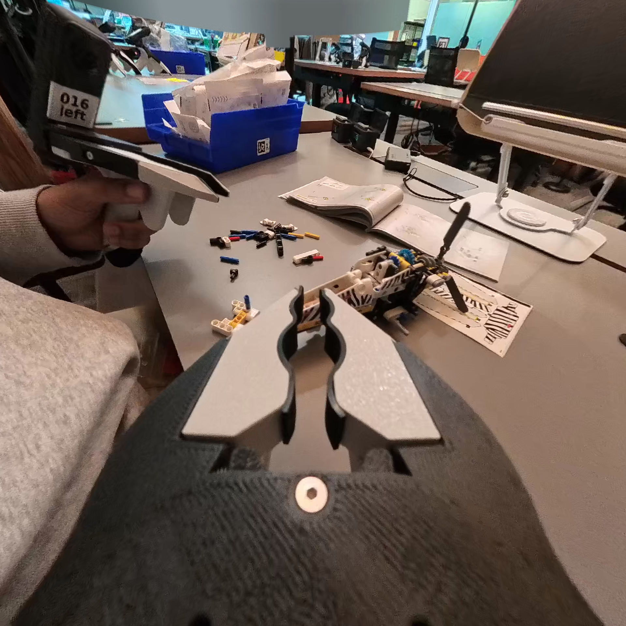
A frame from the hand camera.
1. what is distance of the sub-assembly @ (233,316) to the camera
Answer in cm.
27.0 cm.
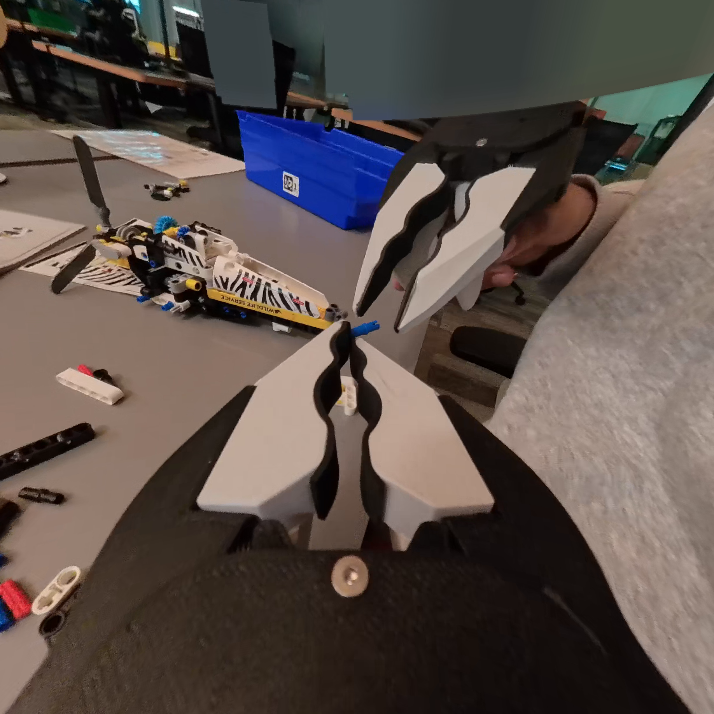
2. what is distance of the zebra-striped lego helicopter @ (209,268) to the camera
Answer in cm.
23.4 cm.
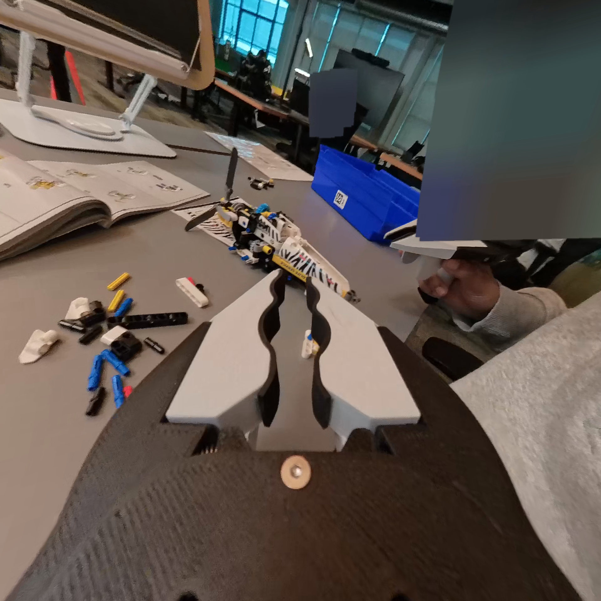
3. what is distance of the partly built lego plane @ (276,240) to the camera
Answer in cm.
28.2 cm.
